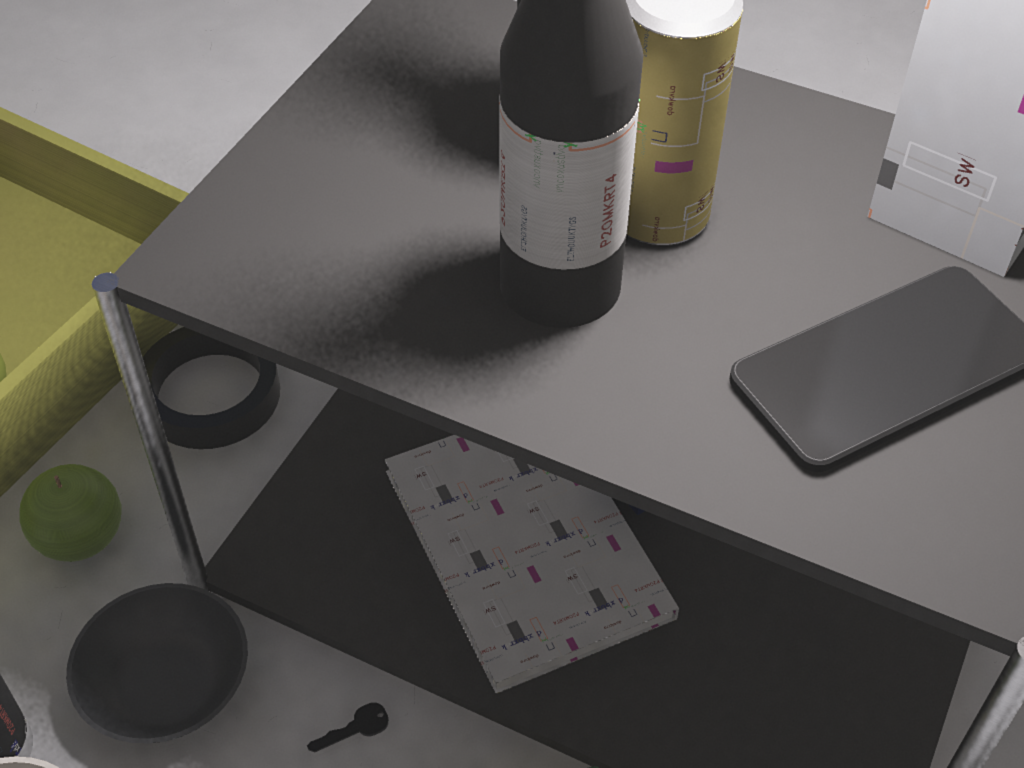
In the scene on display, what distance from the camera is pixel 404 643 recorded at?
87.0 centimetres

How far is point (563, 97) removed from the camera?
0.567 m

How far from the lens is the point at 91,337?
3.172ft

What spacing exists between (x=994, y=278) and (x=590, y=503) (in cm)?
32.1

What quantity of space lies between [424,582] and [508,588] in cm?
5.7

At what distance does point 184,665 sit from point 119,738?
70 mm

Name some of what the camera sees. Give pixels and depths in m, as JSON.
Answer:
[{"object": "key", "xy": [360, 724], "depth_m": 0.843}, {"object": "phone", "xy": [882, 367], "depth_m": 0.648}]

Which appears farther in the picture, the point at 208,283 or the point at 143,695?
the point at 143,695

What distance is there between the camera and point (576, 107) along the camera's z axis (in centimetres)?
57.1

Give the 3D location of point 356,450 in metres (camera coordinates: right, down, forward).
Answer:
(-0.107, 0.046, 0.965)

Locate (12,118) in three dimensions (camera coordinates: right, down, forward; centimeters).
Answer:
(-38.8, -20.6, 108.9)

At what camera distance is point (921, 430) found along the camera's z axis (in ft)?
2.082

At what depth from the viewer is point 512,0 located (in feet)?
2.764

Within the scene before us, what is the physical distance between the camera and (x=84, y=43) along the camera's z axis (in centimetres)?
127.3

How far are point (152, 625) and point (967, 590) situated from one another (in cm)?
51.3

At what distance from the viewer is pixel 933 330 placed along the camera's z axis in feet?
2.174

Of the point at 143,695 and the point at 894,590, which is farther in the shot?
the point at 143,695

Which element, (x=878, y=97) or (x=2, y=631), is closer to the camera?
(x=2, y=631)
